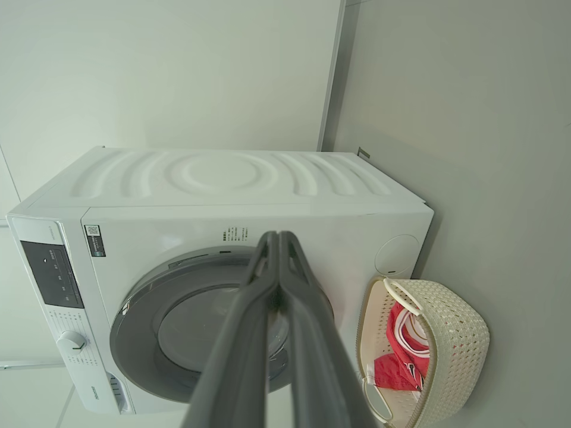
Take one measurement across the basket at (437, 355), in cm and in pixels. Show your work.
Actual span ≈ 25.9 cm
Opposite edges: (358, 349), (484, 360)
Apparent span = √((484 - 358)² + (360 - 349)²) = 126 px
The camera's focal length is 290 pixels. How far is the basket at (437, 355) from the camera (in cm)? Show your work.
Distance from the camera = focal length × actual span / apparent span = 290 × 25.9 / 126 = 59.6 cm
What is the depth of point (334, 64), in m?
1.009
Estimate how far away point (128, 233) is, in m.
0.522
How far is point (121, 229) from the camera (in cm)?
51.6
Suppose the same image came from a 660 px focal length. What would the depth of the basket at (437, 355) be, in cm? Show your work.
Distance from the camera = focal length × actual span / apparent span = 660 × 25.9 / 126 = 135.7 cm
